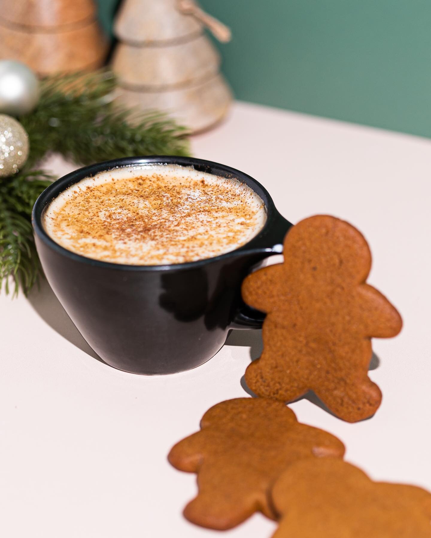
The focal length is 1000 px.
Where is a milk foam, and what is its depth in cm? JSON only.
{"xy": [154, 216], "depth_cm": 40.9}
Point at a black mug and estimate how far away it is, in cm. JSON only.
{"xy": [159, 292], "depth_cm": 36.7}
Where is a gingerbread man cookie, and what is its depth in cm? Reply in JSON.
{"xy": [319, 319], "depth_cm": 37.3}
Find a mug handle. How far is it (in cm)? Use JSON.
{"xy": [245, 310], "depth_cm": 39.5}
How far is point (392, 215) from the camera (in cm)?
53.3
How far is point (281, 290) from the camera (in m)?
0.377
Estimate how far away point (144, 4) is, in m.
0.595
